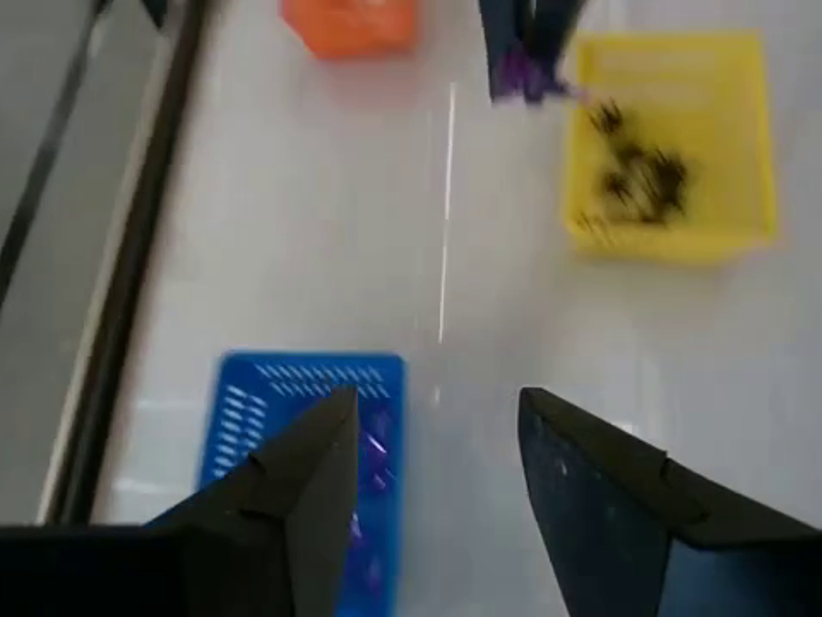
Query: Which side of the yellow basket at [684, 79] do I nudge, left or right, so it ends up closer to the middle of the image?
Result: right
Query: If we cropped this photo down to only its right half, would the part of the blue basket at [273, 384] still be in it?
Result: no
